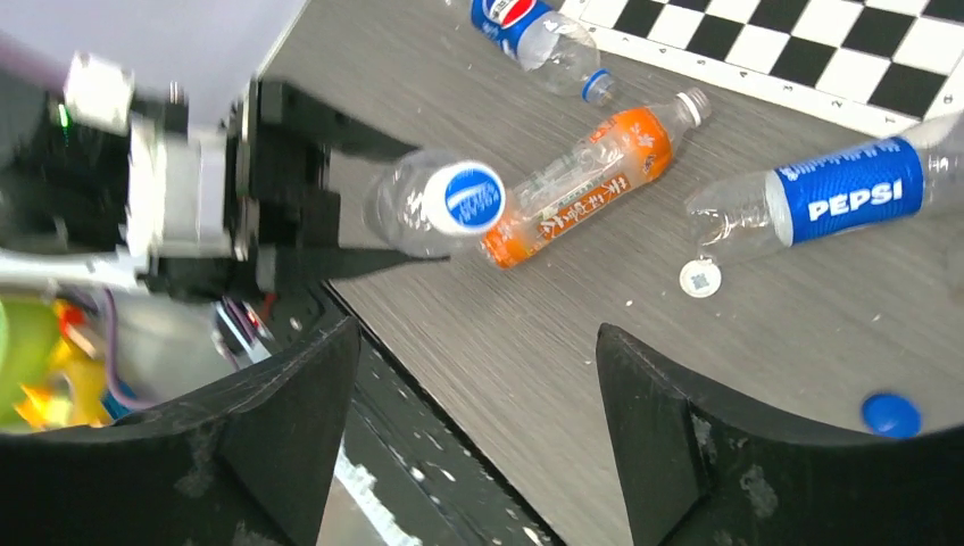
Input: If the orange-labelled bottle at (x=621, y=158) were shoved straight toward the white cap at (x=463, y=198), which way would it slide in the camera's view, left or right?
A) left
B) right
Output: A)
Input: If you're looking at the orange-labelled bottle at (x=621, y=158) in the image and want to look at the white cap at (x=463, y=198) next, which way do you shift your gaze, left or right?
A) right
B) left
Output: B)
